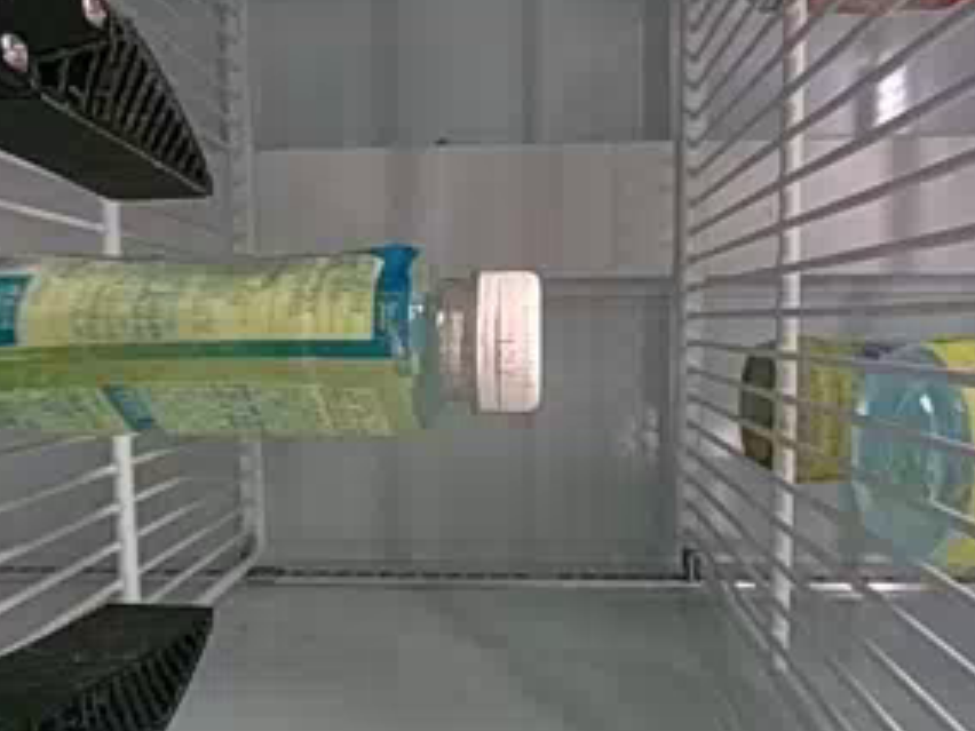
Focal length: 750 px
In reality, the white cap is 1.7 centimeters wide.
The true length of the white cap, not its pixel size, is 3.8 centimeters.
